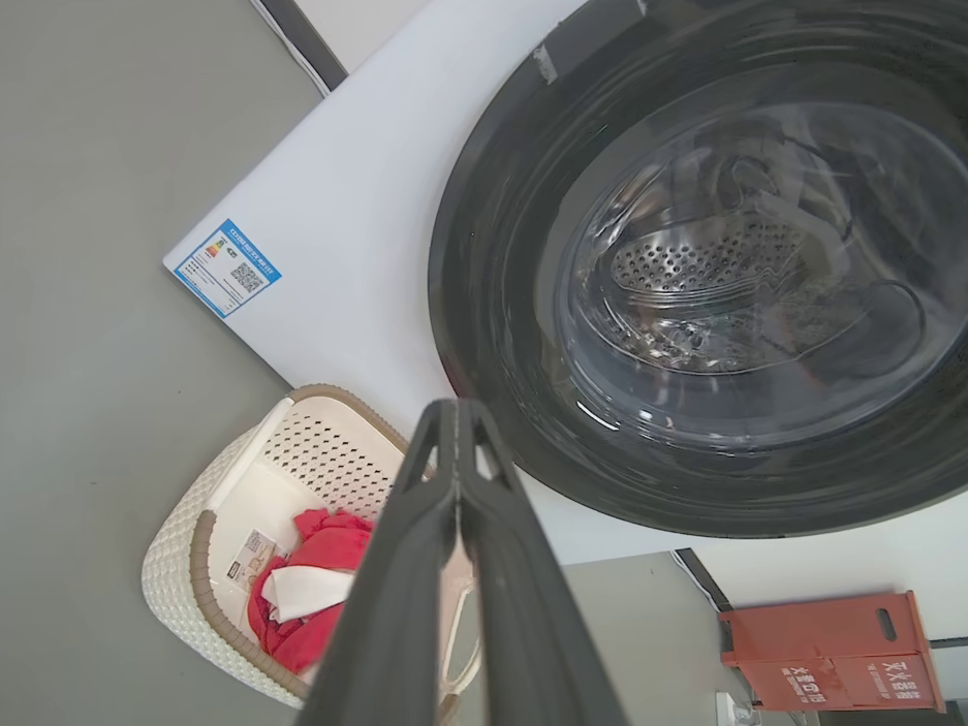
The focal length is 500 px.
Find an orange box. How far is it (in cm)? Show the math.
Location: (825, 655)
Endpoints: (723, 659), (930, 651)
Size in pixels = √((930 − 723)² + (659 − 651)²) = 207 px
Physical size ≈ 45.4 cm
Depth = focal length × physical size / size in pixels = 500 × 45.4 / 207 = 109.7 cm
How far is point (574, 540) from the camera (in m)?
0.632
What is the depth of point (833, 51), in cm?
26.2
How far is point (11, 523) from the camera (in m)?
0.366
